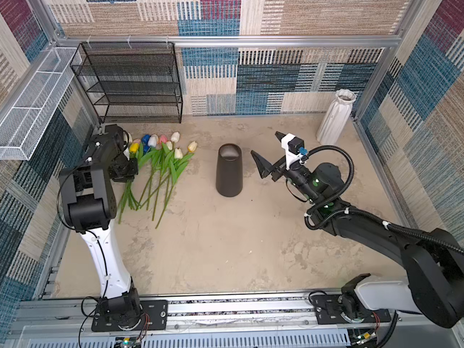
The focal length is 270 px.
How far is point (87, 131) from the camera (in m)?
1.193
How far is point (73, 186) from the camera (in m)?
0.562
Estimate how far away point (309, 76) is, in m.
1.143
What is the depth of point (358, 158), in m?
1.110
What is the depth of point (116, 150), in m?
0.757
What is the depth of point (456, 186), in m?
0.767
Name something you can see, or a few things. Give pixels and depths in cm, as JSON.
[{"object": "black tapered vase", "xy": [229, 183], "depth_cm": 97.4}, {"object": "aluminium front rail", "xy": [193, 314], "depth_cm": 75.8}, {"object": "black wire shelf rack", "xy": [124, 82], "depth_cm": 112.6}]
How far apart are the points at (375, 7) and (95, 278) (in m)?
1.150
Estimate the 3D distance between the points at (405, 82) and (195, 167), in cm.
82.3
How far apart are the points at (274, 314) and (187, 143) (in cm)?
66.3
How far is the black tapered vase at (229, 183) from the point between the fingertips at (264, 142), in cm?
26.5
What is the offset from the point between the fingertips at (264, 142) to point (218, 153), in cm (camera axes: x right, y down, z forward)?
-13.0, 3.7, 7.8
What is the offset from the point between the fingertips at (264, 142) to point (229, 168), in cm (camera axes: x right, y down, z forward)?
-9.4, 8.8, 12.8
